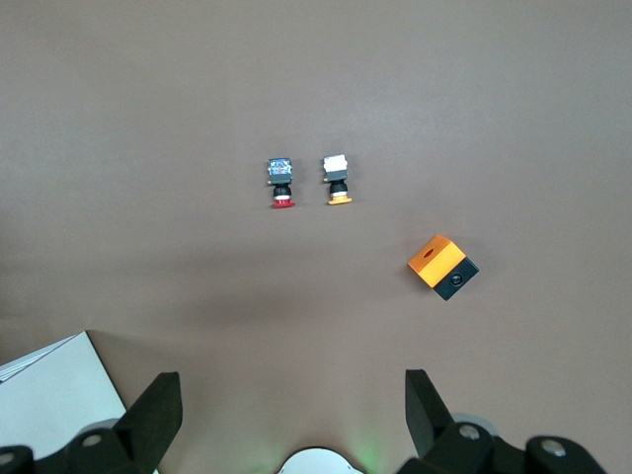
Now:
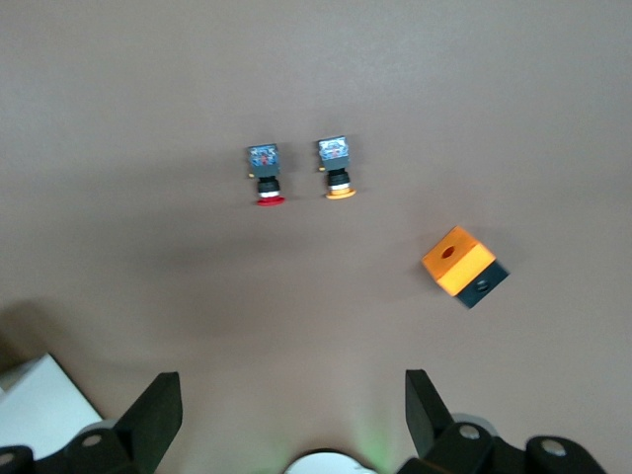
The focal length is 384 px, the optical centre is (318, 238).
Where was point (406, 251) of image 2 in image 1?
[394, 254]
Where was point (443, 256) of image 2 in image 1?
[425, 256]
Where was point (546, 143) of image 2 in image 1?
[508, 168]
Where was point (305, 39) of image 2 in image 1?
[317, 83]
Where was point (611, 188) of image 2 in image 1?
[567, 208]
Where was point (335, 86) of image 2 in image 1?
[338, 117]
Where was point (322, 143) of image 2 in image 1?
[326, 158]
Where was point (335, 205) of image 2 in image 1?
[335, 211]
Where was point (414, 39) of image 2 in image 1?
[399, 85]
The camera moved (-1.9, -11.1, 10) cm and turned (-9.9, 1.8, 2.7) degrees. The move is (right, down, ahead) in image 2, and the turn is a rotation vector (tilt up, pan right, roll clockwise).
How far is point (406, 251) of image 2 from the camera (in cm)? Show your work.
Same point in image 1: (394, 254)
Lens distortion: small
With the camera's turn undone = (394, 254) rotated by (9.9, -1.8, -2.7) degrees = (381, 184)
Shift in y = 184 − 251 = -67 px
Pixels from centre = 184 − 238 = -54 px
Depth = (focal length × move down − pixels from centre × move ahead) / shift = (384 × (-11.1) − (-54) × 10) / (-67) = (-4262.4 − (-540)) / (-67) = -3722.4 / (-67) = 55.6 cm
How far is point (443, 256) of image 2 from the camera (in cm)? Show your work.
Same point in image 1: (425, 256)
Lens distortion: small
With the camera's turn undone = (425, 256) rotated by (9.9, -1.8, -2.7) degrees = (412, 185)
Shift in y = 185 − 256 = -71 px
Pixels from centre = 185 − 238 = -53 px
Depth = (focal length × move down − pixels from centre × move ahead) / shift = (384 × (-11.1) − (-53) × 10) / (-71) = (-4262.4 − (-530)) / (-71) = -3732.4 / (-71) = 52.6 cm
